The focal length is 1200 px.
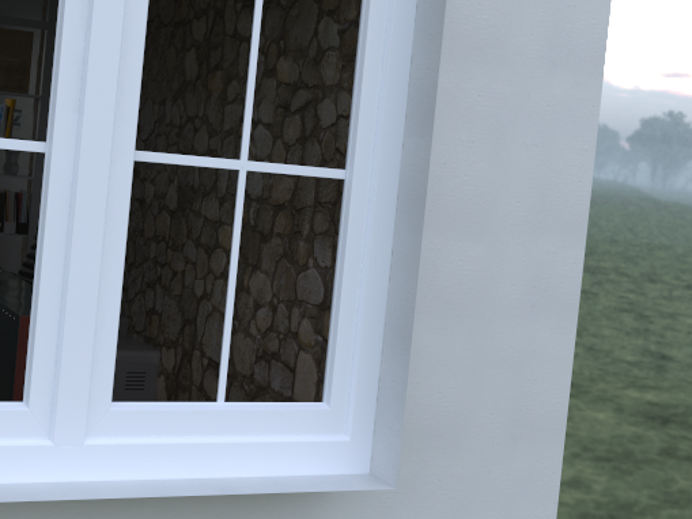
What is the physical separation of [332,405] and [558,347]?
0.78 meters

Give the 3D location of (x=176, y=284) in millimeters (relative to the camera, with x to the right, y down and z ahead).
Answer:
(-854, 127, 6016)

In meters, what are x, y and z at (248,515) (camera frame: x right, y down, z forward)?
(-0.24, 0.63, 2.99)

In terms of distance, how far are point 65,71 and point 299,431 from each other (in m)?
1.01

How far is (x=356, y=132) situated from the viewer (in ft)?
9.41

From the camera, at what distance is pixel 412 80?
2.89 metres

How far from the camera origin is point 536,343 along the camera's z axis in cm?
335

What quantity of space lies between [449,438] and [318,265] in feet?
5.14

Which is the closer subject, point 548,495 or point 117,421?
point 117,421

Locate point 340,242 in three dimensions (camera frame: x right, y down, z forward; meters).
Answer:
(-0.01, -0.04, 2.90)

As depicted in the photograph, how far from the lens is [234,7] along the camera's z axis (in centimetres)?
556

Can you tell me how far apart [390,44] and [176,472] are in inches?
44.0

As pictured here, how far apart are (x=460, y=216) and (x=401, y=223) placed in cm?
33

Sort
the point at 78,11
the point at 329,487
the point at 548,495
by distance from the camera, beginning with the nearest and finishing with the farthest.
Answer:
the point at 78,11, the point at 329,487, the point at 548,495

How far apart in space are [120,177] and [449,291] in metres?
1.00

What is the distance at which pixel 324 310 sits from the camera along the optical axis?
15.2 feet

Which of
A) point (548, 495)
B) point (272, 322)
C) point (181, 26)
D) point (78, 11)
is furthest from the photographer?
point (181, 26)

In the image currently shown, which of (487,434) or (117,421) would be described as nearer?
(117,421)

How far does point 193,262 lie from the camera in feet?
19.2

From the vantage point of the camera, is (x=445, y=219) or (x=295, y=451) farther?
(x=445, y=219)

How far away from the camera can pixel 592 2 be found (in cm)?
330

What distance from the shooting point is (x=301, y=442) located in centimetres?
288

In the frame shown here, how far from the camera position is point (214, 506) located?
9.64ft
